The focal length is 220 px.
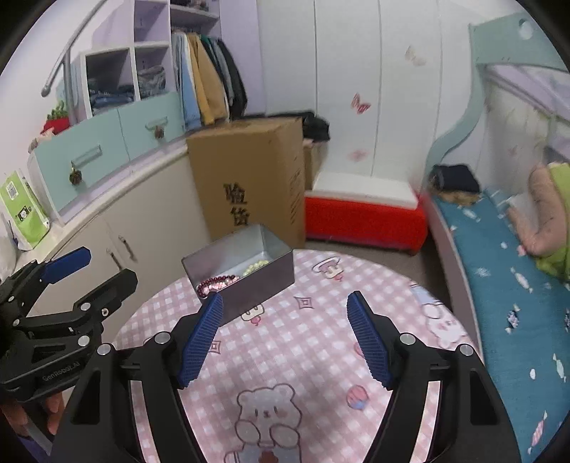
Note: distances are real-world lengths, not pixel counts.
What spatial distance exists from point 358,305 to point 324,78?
4.676ft

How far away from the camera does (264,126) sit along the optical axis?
0.769 meters

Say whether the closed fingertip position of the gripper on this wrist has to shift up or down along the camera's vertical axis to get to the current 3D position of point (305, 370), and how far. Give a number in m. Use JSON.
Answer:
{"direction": "down", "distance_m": 0.121}

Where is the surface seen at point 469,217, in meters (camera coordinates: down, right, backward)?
(-0.120, 1.014, -0.908)

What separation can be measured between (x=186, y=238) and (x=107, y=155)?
545 millimetres

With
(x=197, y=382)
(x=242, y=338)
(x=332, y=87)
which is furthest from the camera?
(x=332, y=87)

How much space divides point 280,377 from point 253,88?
4.860ft

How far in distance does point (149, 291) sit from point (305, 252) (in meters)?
0.742

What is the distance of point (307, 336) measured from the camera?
0.268 metres

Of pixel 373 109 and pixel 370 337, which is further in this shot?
pixel 373 109

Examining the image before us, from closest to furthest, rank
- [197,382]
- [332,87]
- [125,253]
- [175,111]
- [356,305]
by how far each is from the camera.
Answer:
[356,305]
[197,382]
[125,253]
[175,111]
[332,87]

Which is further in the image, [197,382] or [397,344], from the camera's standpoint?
[197,382]

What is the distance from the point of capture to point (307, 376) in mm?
224

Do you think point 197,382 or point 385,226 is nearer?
point 197,382

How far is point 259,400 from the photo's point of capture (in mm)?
202

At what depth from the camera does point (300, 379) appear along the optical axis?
8.70 inches

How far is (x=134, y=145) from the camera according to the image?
26.64 inches

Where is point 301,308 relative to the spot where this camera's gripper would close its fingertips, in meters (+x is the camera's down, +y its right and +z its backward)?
(0.063, 0.020, -0.173)

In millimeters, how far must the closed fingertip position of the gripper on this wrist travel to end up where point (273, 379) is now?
162

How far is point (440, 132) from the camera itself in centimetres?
103.7

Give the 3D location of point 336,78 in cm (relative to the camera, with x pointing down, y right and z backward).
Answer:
(-97.6, 30.6, -105.8)

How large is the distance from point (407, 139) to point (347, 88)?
0.494 metres

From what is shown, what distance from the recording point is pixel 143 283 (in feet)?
2.417

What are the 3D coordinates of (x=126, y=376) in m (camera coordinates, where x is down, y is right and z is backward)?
(0.054, -0.063, -0.056)

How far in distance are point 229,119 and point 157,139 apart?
0.500 m

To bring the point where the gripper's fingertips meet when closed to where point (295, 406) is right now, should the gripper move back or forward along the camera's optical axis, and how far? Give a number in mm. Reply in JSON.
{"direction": "forward", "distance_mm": 65}

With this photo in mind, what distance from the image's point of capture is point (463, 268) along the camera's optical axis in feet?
2.249
